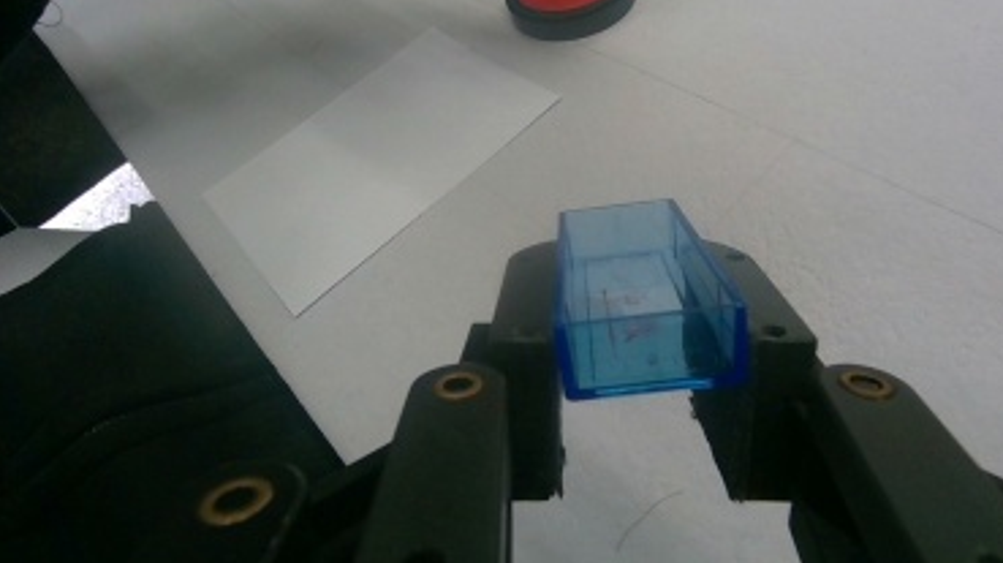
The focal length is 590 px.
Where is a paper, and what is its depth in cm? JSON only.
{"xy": [330, 191], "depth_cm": 27.0}
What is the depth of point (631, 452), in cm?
17.7
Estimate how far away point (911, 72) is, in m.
0.241
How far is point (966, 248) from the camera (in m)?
0.192
